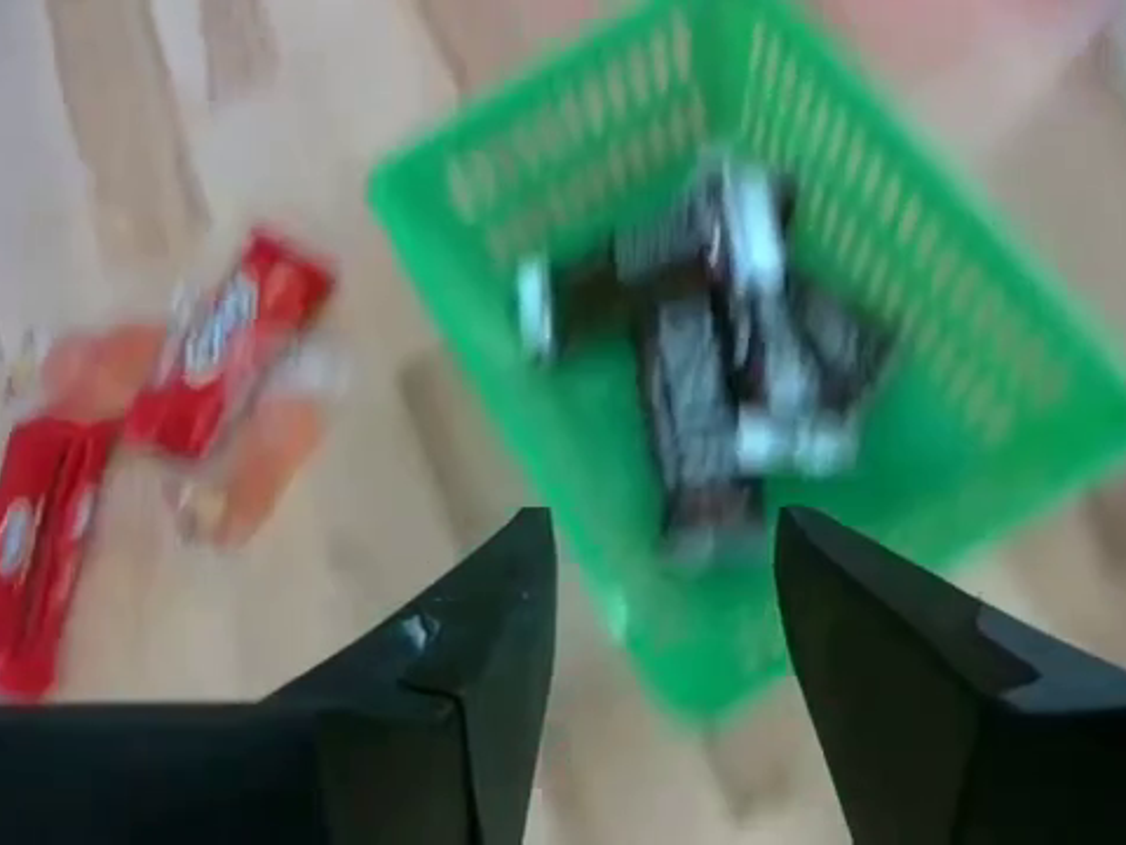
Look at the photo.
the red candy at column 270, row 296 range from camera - 0.238 m
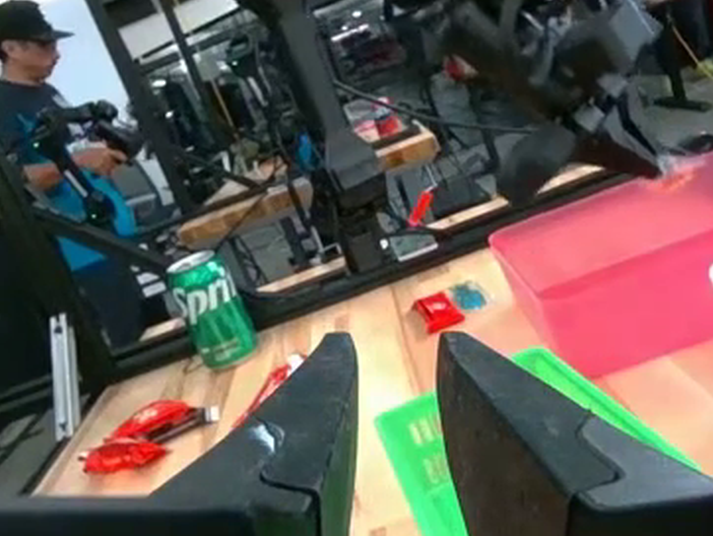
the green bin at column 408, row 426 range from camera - 0.383 m
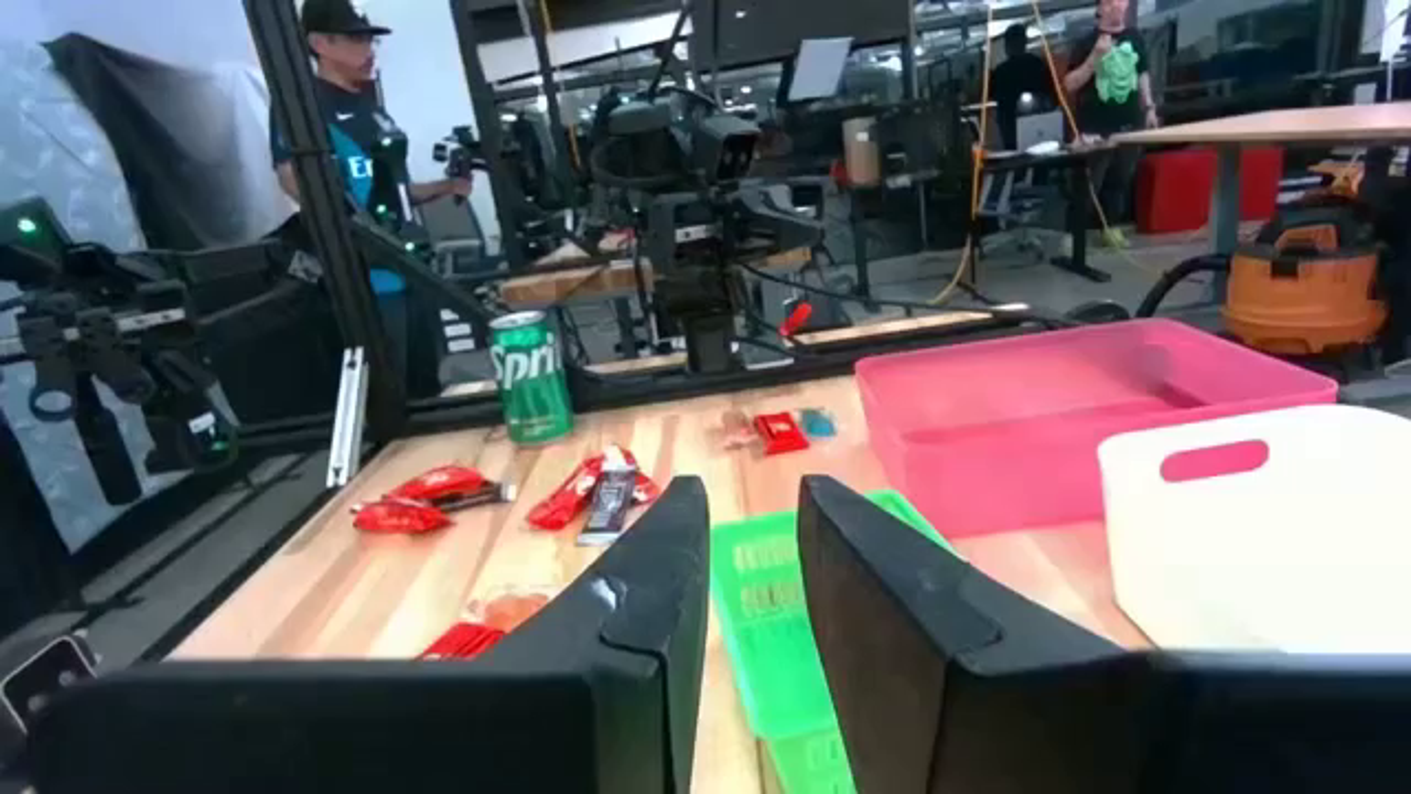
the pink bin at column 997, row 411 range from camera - 0.596 m
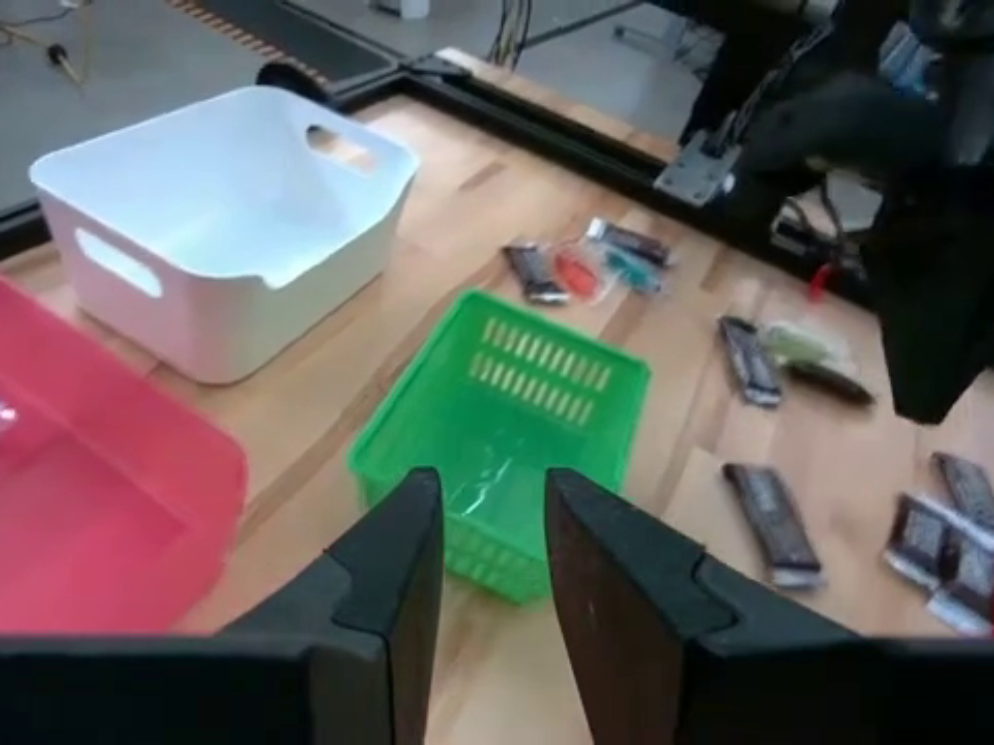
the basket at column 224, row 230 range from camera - 0.464 m
